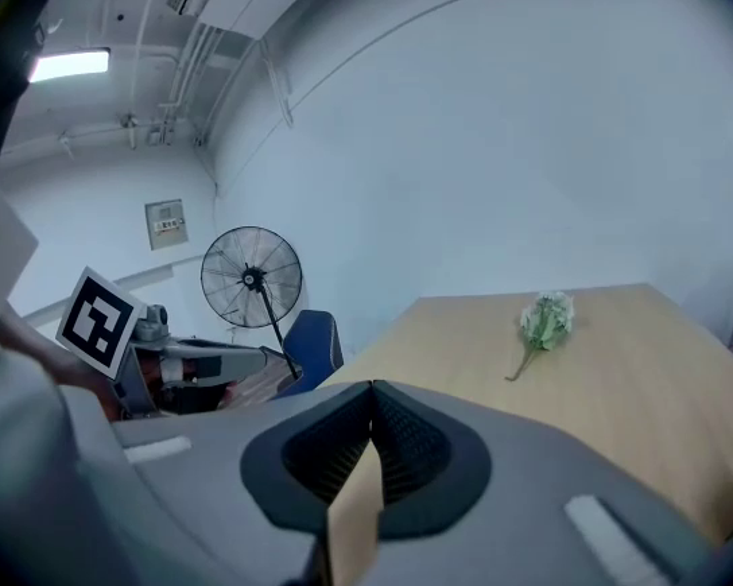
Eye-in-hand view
closer one (the spot at (x=318, y=245), the spot at (x=473, y=208))	the spot at (x=473, y=208)
closer one (the spot at (x=317, y=259), the spot at (x=493, y=406))	the spot at (x=493, y=406)
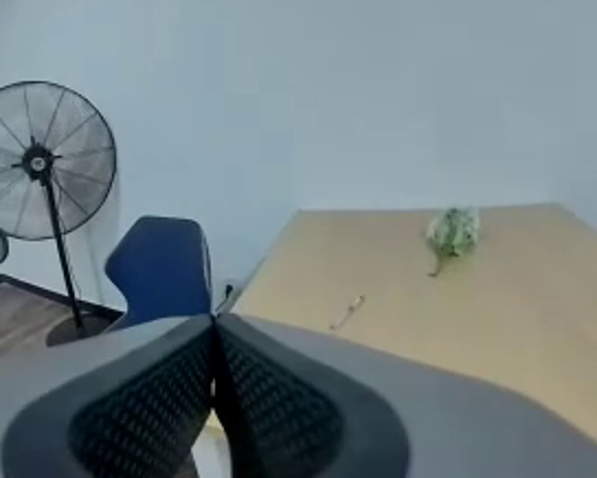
closer one (the spot at (x=437, y=226), the spot at (x=431, y=198))	the spot at (x=437, y=226)
closer one (the spot at (x=470, y=196), the spot at (x=343, y=9))	the spot at (x=343, y=9)
